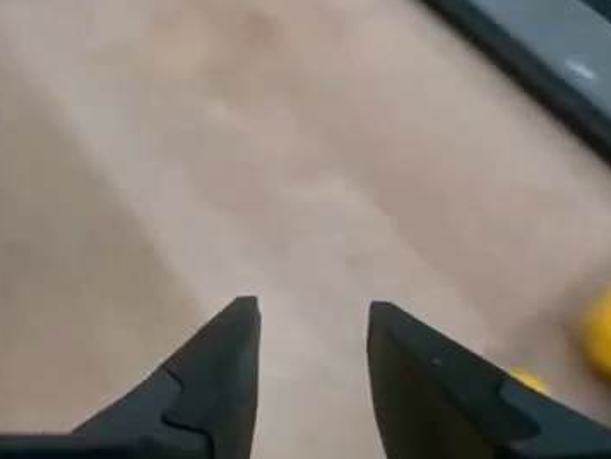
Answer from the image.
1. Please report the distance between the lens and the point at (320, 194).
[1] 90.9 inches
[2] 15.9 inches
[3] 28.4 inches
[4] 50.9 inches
2
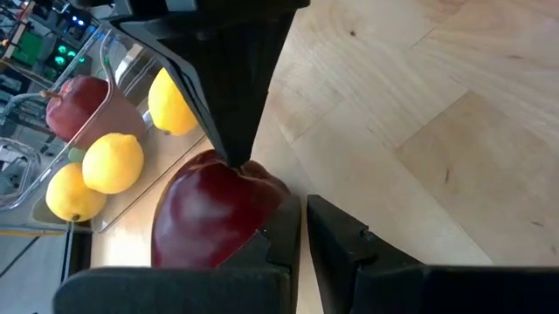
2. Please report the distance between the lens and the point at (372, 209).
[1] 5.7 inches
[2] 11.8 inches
1
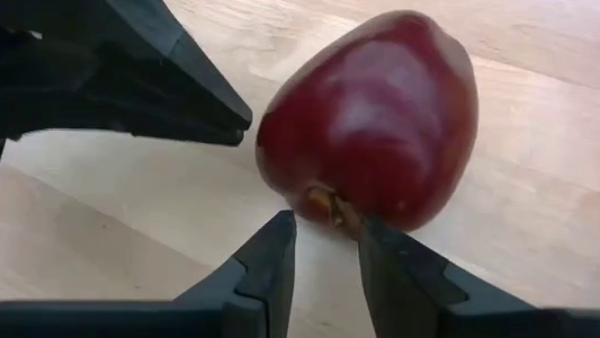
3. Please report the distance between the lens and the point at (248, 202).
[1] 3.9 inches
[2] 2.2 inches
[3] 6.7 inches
3
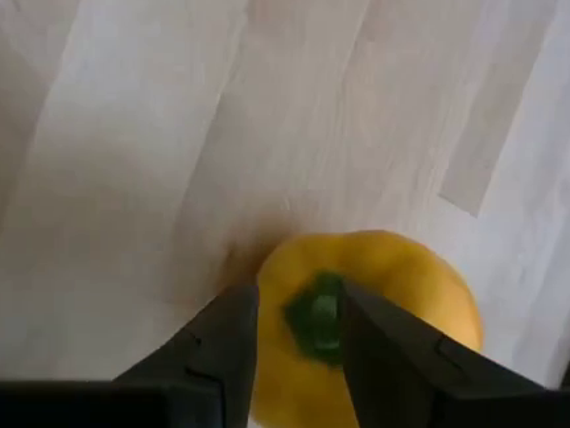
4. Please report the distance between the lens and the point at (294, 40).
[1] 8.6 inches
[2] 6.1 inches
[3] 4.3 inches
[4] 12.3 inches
2
